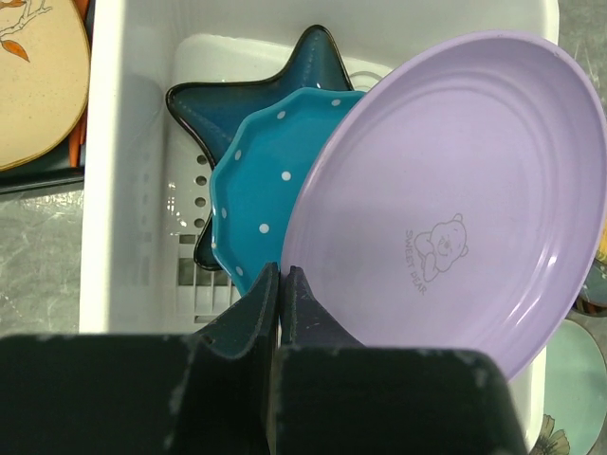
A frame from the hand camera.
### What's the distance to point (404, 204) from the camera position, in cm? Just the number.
17.6

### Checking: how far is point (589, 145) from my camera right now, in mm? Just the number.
192

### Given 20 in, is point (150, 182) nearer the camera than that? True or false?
true

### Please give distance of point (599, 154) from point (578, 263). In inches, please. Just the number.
2.5

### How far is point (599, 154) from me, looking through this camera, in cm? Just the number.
19.3

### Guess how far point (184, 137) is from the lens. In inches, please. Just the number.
12.6

